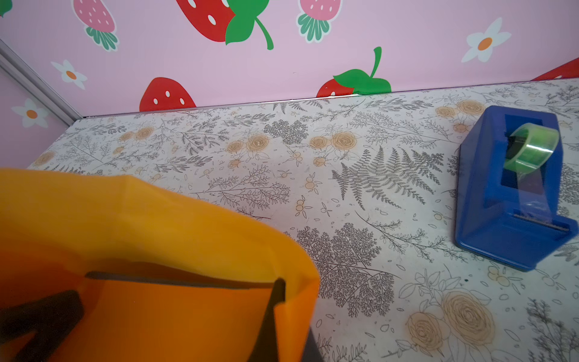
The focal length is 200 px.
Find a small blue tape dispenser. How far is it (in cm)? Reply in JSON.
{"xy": [509, 227], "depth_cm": 17.1}
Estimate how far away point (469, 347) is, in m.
0.172
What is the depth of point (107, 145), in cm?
42.3
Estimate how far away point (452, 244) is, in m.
0.220
